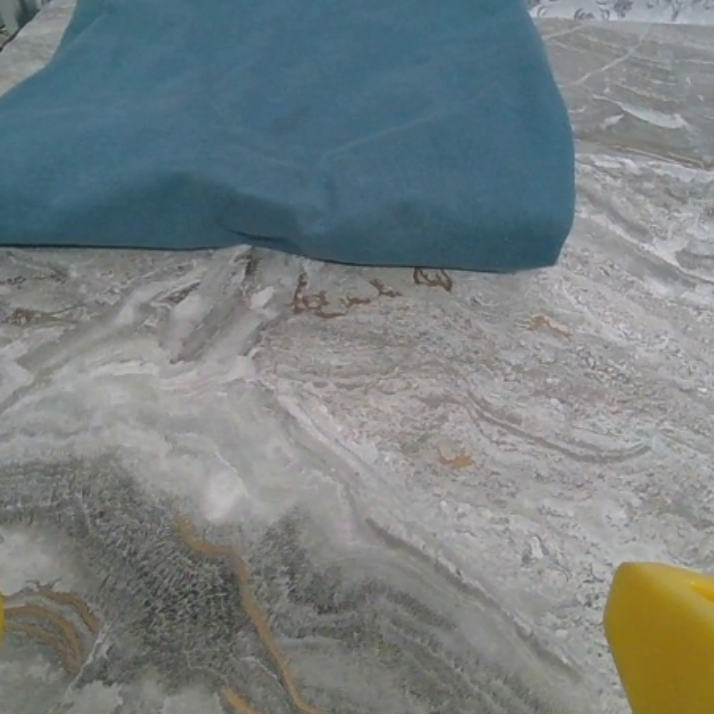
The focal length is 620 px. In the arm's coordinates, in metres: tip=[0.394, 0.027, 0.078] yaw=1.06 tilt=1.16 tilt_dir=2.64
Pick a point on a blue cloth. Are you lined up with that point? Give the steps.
Blue cloth: pixel (344, 124)
Spot straight below the gripper: (302, 697)
Offset right in the image: about 0.016 m
Offset up in the image: about 0.180 m
Image right, in the arm's axes = (cos(yaw), sin(yaw)) = (cos(1.06), sin(1.06)) = (0.489, 0.872)
Image up, in the arm's axes = (-sin(yaw), cos(yaw)) = (-0.872, 0.489)
Move = offset right * image right + offset up * image up = 0.016 * (0.489, 0.872) + 0.180 * (-0.872, 0.489) = (-0.149, 0.102) m
Target = tip + move = (0.394, 0.027) + (-0.149, 0.102) = (0.245, 0.129) m
Distance to move = sqrt((-0.149)^2 + 0.102^2) = 0.181 m
Lined up (within 0.02 m)? 0.181 >= 0.02, so no
